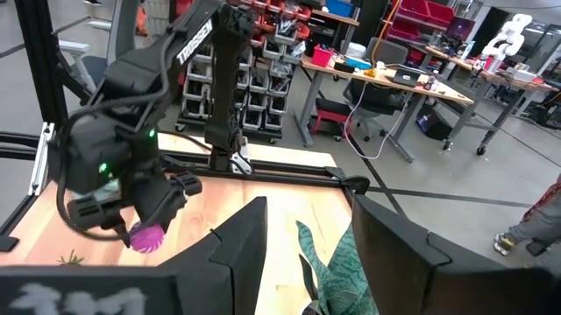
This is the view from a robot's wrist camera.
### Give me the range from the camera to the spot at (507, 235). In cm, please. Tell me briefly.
Looking through the camera, the spot at (507, 235) is about 222.4 centimeters away.

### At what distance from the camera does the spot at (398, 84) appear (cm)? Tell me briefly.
The range from the camera to the spot at (398, 84) is 254.5 centimeters.

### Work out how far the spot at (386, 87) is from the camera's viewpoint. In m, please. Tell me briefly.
Measured from the camera, the spot at (386, 87) is 2.993 meters away.

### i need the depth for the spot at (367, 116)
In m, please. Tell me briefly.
Looking through the camera, the spot at (367, 116) is about 3.260 meters away.

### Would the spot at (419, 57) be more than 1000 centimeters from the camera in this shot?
no

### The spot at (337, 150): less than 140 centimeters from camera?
no

